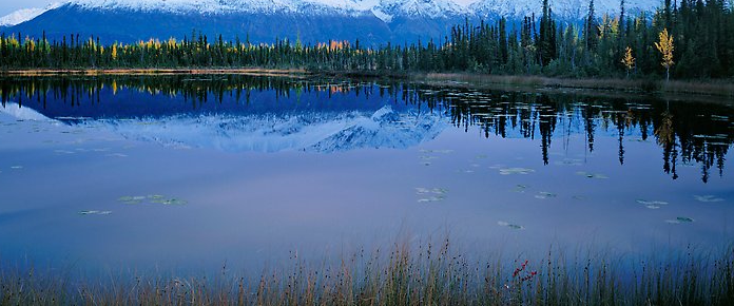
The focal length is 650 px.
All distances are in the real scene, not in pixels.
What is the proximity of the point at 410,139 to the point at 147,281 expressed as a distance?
66.8ft

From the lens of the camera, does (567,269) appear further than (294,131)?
No

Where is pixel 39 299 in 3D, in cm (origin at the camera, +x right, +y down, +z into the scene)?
(-447, 199, 875)

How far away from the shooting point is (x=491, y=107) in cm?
4493

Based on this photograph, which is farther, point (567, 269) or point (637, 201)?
point (637, 201)

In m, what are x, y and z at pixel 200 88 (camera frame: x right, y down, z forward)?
(-19.44, -7.59, 75.48)

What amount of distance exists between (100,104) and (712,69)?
56.7 meters

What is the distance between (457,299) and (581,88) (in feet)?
211

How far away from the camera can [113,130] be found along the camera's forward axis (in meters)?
31.9

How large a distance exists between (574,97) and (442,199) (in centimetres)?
4080

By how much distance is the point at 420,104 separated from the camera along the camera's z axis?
50.3m

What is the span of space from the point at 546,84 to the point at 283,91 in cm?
3000

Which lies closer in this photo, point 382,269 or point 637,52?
point 382,269

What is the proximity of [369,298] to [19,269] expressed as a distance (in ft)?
21.0

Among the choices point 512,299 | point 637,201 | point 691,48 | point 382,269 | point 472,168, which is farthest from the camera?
point 691,48

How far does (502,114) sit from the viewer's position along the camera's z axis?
3901 centimetres

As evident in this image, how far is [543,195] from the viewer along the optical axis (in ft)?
55.6

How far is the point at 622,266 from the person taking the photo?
1125 centimetres

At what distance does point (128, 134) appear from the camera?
30.3m

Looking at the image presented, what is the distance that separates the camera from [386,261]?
10.9 m

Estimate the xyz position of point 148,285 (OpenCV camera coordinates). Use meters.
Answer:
(-3.13, 1.90, 9.25)

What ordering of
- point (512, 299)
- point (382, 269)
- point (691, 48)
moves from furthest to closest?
point (691, 48), point (382, 269), point (512, 299)

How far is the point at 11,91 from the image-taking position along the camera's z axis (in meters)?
65.2
